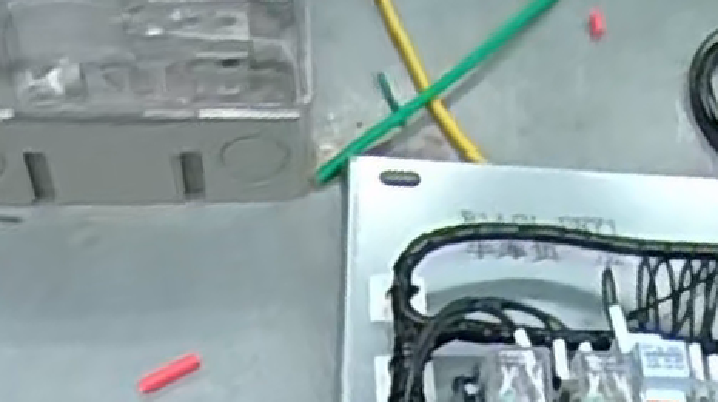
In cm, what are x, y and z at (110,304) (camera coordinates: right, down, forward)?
(-10.8, 4.5, 50.2)

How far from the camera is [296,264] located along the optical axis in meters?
0.518

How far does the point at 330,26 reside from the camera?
0.616 metres

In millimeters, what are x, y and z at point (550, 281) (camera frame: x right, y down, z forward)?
(85, 36, 504)

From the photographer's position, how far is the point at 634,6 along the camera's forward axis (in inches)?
25.26

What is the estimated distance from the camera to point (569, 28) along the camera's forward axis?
63.2 centimetres

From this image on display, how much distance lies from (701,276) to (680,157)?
110mm

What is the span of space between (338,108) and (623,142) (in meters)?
0.147

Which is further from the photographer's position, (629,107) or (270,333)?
(629,107)

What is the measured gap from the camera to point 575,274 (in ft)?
1.649

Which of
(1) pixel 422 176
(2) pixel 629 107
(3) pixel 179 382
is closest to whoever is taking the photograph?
(3) pixel 179 382

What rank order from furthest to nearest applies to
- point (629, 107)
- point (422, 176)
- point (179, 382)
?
1. point (629, 107)
2. point (422, 176)
3. point (179, 382)

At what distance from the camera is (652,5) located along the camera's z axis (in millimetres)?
643

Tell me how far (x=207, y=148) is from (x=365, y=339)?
0.376 ft

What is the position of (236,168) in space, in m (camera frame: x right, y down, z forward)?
(-0.056, -0.015, 0.526)

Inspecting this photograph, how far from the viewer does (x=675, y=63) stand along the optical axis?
0.614 m

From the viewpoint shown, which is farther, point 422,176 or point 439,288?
point 422,176

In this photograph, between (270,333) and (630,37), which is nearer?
(270,333)

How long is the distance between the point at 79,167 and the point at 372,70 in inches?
6.45

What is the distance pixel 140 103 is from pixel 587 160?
0.731 feet

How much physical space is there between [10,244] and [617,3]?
1.155ft

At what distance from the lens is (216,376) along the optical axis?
1.582 ft

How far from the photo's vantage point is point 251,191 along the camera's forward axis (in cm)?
53.9
